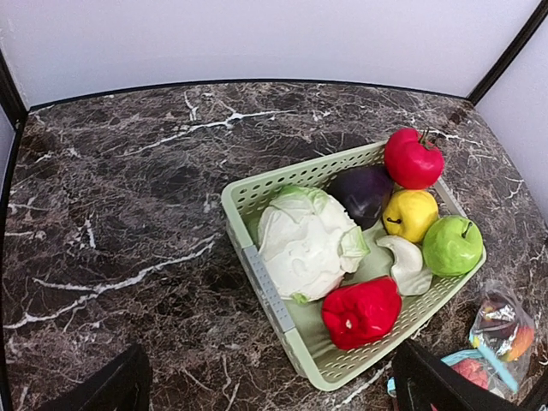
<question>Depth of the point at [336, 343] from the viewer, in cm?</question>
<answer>It's about 28.2 centimeters away.</answer>
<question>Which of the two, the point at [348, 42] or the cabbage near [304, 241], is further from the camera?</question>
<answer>Farther: the point at [348, 42]</answer>
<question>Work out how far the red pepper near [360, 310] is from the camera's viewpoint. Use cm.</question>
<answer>Estimated at 25.9 centimeters.</answer>
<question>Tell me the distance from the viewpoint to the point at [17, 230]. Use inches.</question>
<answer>The depth is 11.0 inches.</answer>
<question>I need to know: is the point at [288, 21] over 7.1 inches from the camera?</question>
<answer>Yes.</answer>
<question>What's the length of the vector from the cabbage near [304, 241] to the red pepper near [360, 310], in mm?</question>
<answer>Roughly 87 millimeters.</answer>
